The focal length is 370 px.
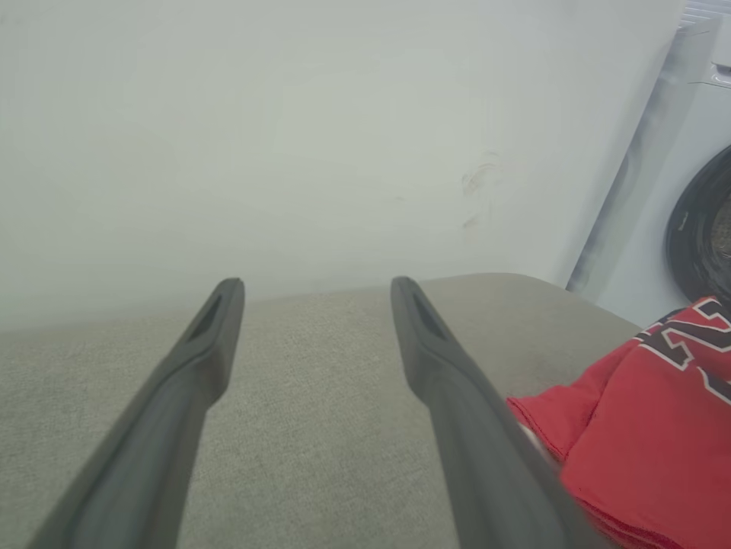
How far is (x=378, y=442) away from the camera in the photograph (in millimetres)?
250

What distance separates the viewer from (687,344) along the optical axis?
0.295 meters

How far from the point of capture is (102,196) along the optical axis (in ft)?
1.391

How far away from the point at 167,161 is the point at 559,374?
501 millimetres

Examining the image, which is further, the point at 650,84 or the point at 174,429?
the point at 650,84

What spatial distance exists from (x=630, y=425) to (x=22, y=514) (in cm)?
35.9

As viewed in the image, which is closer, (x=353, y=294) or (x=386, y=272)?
(x=353, y=294)

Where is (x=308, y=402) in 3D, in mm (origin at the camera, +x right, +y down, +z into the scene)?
(-41, 92, 270)

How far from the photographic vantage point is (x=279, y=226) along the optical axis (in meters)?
0.570

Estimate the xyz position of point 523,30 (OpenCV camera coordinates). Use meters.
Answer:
(0.280, -0.434, 0.660)

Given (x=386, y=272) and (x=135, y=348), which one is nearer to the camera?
(x=135, y=348)

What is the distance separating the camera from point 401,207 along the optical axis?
0.688 meters

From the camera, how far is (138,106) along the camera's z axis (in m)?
0.406

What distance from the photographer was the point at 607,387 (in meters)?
0.290

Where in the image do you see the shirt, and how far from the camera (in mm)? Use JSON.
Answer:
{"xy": [667, 458], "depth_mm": 247}

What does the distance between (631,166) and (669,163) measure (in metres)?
0.090

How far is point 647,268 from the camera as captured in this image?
38.46 inches

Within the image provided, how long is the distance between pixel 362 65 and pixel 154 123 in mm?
301

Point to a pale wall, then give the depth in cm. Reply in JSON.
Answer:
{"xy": [225, 152], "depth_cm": 48.1}
